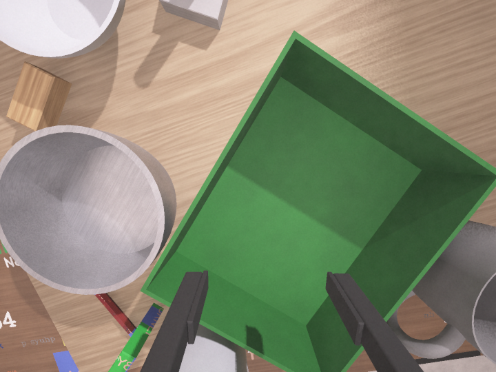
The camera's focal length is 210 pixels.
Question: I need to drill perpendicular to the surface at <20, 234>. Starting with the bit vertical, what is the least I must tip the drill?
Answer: Roughly 87 deg

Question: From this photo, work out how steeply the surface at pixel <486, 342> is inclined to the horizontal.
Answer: Roughly 89 deg

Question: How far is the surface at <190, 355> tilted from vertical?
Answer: Roughly 8 deg

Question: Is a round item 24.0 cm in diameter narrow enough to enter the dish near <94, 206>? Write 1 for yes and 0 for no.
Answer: 0

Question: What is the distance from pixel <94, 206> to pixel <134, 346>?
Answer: Roughly 11.9 cm

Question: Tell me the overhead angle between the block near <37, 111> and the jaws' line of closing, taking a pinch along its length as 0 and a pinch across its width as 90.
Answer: Roughly 63 deg

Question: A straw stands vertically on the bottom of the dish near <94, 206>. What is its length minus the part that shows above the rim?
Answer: Roughly 4.2 cm

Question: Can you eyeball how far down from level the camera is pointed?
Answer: Roughly 82 deg

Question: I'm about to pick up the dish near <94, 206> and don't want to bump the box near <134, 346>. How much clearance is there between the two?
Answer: Roughly 4.5 cm

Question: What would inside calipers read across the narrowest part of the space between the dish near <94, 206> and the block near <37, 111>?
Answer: Roughly 2.2 cm

